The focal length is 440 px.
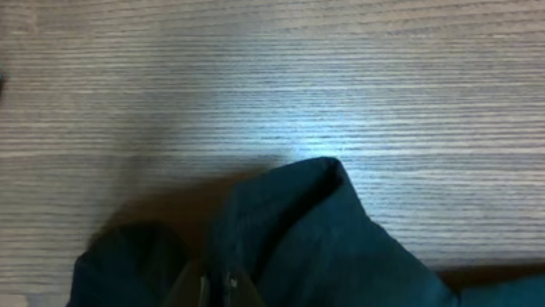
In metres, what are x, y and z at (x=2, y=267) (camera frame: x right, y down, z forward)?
(-0.173, 0.073, 0.265)

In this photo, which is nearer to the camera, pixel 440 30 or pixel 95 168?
pixel 95 168

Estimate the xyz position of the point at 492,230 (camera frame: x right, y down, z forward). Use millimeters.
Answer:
(141, 49, 307)

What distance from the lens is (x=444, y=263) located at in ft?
0.990

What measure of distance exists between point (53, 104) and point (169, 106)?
77 mm

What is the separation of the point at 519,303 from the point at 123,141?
28.1 centimetres

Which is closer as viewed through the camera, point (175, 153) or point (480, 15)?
point (175, 153)

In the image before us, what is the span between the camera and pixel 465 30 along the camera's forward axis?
30.9 centimetres

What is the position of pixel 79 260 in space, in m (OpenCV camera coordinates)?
(-0.121, 0.067, 0.267)

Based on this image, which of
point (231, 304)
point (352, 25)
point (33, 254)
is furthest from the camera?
point (352, 25)

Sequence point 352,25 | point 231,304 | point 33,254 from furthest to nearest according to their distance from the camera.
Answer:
point 352,25, point 33,254, point 231,304

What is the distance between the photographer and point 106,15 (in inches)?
10.96

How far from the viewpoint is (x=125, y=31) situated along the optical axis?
280mm

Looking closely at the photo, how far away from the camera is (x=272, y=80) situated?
11.47 inches

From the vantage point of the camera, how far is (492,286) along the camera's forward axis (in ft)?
1.002

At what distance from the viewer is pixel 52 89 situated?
272 millimetres

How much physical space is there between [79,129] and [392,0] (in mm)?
227

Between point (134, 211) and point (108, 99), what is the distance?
0.247 feet

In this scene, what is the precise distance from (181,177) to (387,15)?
0.575ft

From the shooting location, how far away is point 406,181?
11.83 inches

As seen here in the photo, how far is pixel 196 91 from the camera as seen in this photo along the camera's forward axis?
28.5 cm

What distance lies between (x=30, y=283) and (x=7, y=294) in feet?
0.053

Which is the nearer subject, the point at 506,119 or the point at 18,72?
the point at 18,72
